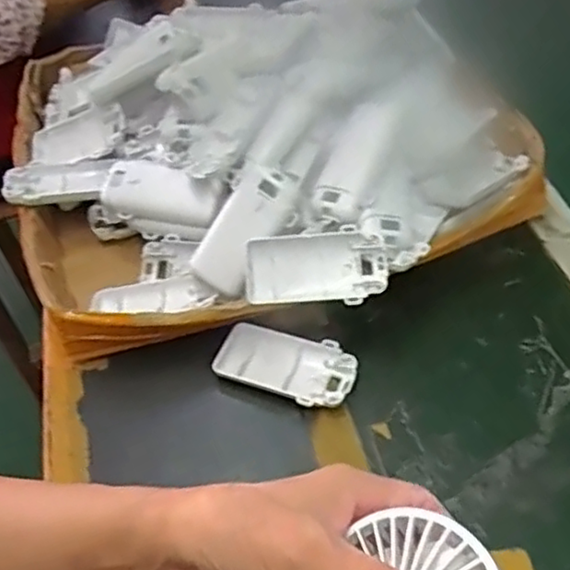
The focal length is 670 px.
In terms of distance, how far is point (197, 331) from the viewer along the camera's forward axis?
49.7cm

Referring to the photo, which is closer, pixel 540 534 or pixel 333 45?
pixel 540 534

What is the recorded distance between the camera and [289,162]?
0.494 metres

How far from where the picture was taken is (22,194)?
526 mm

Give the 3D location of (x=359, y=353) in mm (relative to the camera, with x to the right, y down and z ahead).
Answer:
(54, 49, 480)

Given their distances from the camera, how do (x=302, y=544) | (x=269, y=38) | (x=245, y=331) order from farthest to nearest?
1. (x=269, y=38)
2. (x=245, y=331)
3. (x=302, y=544)

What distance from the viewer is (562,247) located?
53.0 centimetres

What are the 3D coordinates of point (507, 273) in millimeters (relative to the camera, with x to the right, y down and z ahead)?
(177, -10, 523)

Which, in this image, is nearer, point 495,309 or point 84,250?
point 495,309

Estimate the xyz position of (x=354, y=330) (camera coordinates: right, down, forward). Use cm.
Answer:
(5.2, 3.4, 50.2)

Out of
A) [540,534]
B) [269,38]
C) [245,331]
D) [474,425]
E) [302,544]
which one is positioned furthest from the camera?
[269,38]

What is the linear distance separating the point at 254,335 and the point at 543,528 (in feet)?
0.742

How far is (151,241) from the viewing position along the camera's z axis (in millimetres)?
523

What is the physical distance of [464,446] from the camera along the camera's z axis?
43.3 cm

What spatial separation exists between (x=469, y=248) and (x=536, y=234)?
0.057m

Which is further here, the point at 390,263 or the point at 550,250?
the point at 550,250

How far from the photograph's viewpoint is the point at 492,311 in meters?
0.501

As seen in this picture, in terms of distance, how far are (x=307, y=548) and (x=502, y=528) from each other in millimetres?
177

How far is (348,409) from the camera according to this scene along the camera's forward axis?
1.486ft

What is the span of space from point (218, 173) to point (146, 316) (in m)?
0.117

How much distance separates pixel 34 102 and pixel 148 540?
0.474 metres

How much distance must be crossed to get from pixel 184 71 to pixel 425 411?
308 millimetres

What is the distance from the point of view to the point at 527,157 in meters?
0.516
